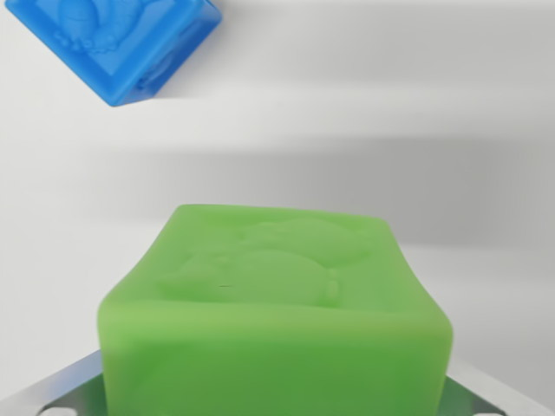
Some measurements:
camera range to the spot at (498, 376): 26.2 cm
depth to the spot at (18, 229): 24.0 cm
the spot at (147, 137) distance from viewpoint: 22.5 cm
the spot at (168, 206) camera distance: 23.5 cm
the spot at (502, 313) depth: 25.0 cm
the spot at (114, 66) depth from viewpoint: 17.0 cm
